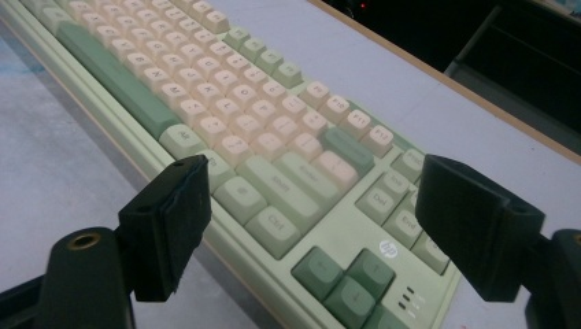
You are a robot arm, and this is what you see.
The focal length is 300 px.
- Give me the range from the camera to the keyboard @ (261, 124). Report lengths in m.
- 0.191 m.
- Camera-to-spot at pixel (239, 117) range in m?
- 0.189 m.
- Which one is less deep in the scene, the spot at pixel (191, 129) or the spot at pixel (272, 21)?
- The spot at pixel (191, 129).
